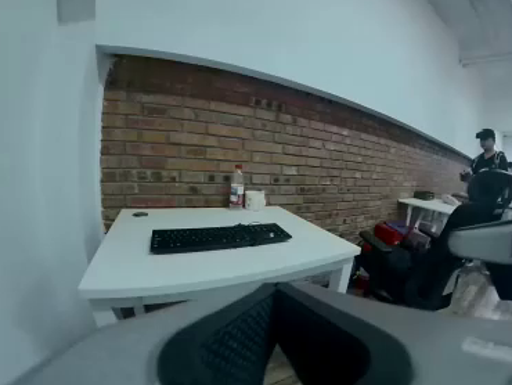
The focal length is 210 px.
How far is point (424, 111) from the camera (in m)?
1.64
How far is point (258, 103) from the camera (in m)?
1.05
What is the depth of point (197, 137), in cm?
93.5
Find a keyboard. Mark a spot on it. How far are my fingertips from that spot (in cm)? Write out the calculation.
Where the fingertips would meet: pixel (283, 281), depth: about 11.0 cm
Keyboard: pixel (217, 238), depth: about 60.9 cm
Ahead = object depth - fingertip depth = 60.9 - 11.0 = 49.9 cm
Right of the fingertips: about -16.2 cm
Down from the fingertips: about 11.0 cm
Distance = sqrt(ahead^2 + right^2 + down^2) = sqrt(49.9^2 + (-16.2)^2 + 11.0^2) = 53.6 cm
